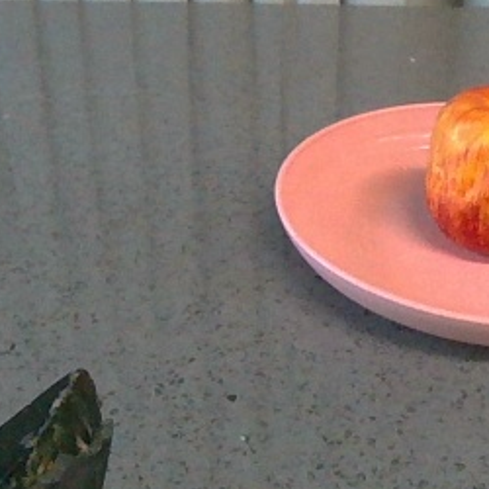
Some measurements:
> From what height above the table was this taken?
The camera is at 7 inches.
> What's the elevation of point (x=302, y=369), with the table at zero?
Its height is 0 inches.
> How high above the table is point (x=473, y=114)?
It's 3 inches up.
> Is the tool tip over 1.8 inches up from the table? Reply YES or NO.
YES.
